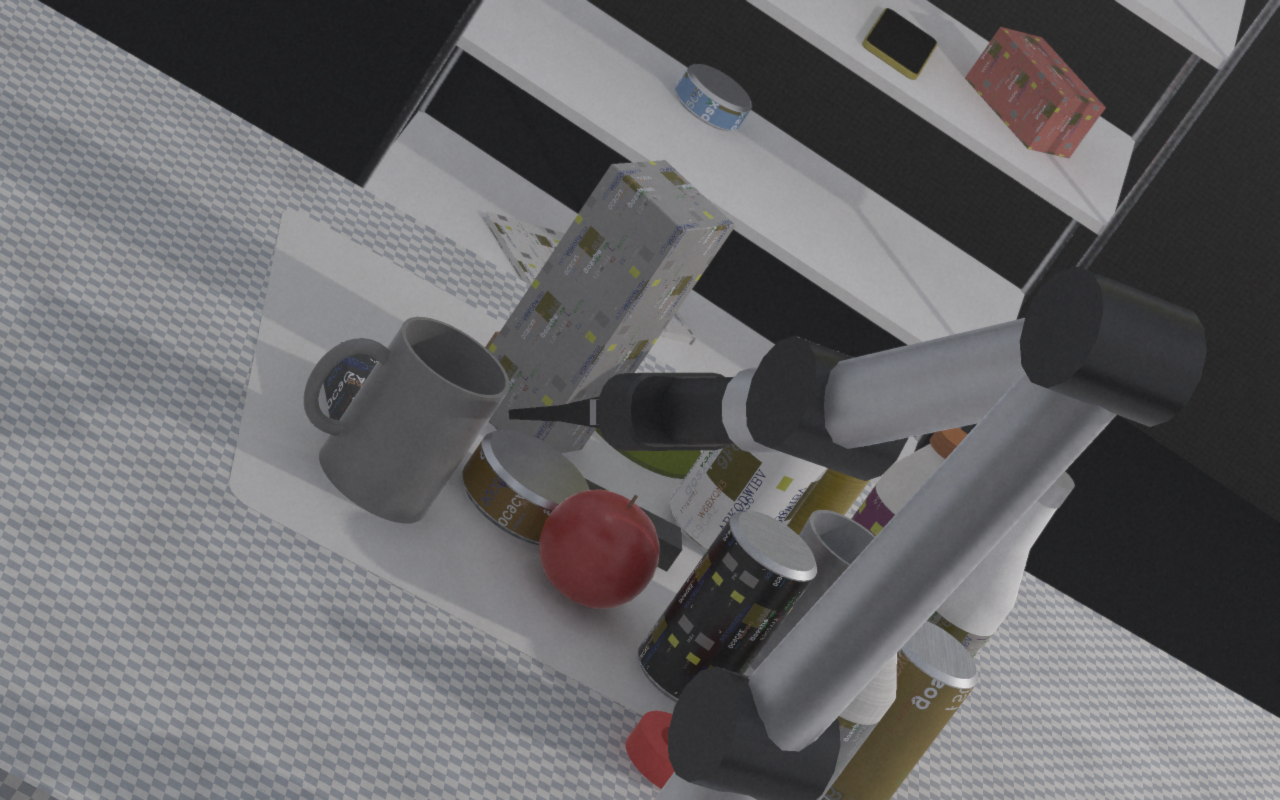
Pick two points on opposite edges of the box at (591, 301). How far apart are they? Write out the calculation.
Real size ≈ 9.6 cm
Edge pixels: (542, 268), (653, 344)
Apparent size = √((653 - 542)² + (344 - 268)²) = 135 px
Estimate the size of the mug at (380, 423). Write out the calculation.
Real size ≈ 12.9 cm
Edge pixels: (337, 488), (448, 324)
Apparent size = √((448 - 337)² + (488 - 324)²) = 198 px
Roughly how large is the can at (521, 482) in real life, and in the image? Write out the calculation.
Real size ≈ 6.7 cm
Edge pixels: (479, 444), (551, 510)
Apparent size = √((551 - 479)² + (510 - 444)²) = 98 px
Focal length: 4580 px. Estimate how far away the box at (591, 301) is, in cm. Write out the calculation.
Distance = focal length × real size / apparent size = 4580 × 9.6 / 135 = 325.7 cm
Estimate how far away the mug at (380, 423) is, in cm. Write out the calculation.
Distance = focal length × real size / apparent size = 4580 × 12.9 / 198 = 298.4 cm
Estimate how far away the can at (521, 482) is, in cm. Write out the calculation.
Distance = focal length × real size / apparent size = 4580 × 6.7 / 98 = 313.1 cm
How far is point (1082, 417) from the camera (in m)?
2.47
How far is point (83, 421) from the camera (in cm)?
283.1
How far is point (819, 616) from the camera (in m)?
2.58
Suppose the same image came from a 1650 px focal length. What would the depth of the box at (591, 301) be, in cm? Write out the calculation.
Distance = focal length × real size / apparent size = 1650 × 9.6 / 135 = 117.3 cm
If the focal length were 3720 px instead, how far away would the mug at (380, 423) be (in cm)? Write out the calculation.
Distance = focal length × real size / apparent size = 3720 × 12.9 / 198 = 242.4 cm
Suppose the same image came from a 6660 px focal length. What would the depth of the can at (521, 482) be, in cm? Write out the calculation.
Distance = focal length × real size / apparent size = 6660 × 6.7 / 98 = 455.3 cm
